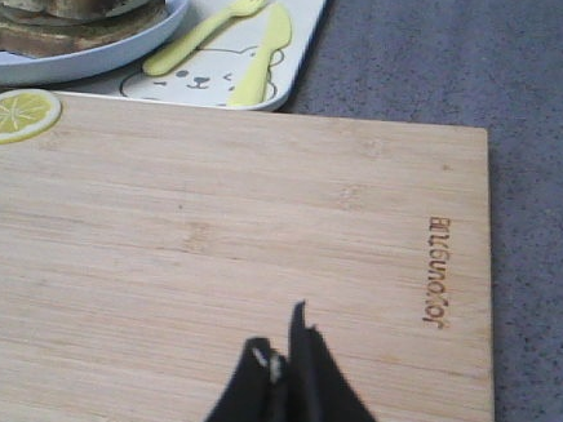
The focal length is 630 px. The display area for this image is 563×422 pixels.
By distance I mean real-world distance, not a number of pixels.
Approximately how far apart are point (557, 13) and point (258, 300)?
389mm

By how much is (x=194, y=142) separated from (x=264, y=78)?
97 millimetres

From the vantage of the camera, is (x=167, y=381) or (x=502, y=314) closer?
(x=167, y=381)

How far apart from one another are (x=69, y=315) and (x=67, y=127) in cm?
15.6

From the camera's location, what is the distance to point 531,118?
413mm

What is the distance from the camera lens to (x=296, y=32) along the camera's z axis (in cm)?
50.7

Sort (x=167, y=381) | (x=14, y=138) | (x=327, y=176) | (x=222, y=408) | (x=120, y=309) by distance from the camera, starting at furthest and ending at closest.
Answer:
(x=14, y=138), (x=327, y=176), (x=120, y=309), (x=167, y=381), (x=222, y=408)

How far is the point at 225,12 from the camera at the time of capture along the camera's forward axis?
1.735ft

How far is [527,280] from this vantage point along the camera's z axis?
31.0 centimetres

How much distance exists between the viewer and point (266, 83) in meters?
0.448

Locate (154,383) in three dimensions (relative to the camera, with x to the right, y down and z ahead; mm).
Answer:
(-51, 70, 256)

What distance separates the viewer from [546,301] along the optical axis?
0.300 metres

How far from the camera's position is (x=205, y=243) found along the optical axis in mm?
315

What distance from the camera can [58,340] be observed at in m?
0.274

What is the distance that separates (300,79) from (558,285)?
0.776 feet

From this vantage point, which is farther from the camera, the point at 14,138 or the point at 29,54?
the point at 29,54

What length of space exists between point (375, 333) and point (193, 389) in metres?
0.079

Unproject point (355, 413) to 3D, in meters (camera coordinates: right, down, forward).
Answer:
(0.010, 0.027, 0.085)

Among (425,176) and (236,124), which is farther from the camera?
(236,124)

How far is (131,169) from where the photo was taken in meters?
0.363

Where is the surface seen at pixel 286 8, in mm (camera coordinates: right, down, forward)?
(4, -173, 544)

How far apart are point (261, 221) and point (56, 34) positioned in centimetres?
24.0

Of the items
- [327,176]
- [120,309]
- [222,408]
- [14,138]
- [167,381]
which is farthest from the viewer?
[14,138]
